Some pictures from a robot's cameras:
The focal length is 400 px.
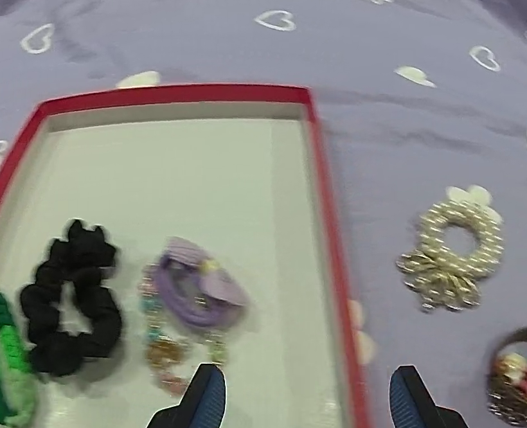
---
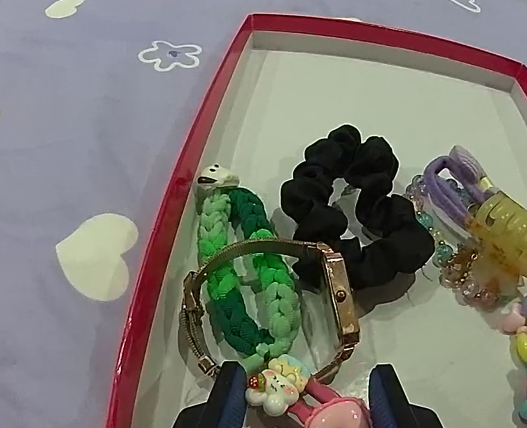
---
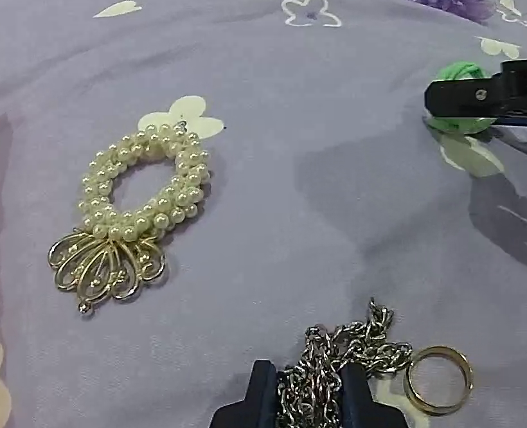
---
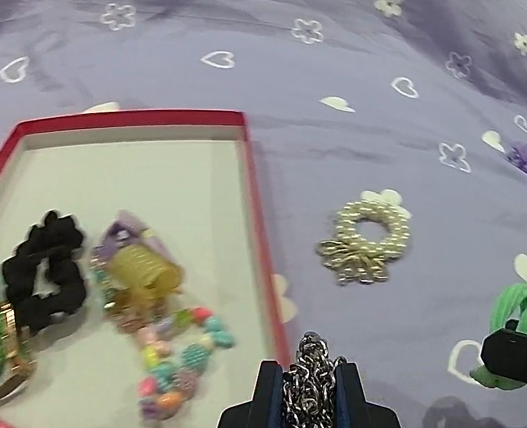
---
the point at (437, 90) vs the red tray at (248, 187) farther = point at (437, 90)
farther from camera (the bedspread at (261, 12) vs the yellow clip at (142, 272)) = bedspread
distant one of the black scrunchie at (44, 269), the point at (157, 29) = point at (157, 29)
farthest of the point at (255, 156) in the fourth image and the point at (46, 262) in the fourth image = point at (255, 156) in the fourth image
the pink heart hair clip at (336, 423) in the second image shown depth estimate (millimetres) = 105
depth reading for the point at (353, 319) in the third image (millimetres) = 128
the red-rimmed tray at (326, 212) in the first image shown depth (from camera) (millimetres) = 208
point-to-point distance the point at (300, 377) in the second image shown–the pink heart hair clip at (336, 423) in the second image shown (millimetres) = 18
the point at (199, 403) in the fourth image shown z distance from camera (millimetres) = 181
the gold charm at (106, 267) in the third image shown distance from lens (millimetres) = 140
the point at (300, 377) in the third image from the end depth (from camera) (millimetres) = 115
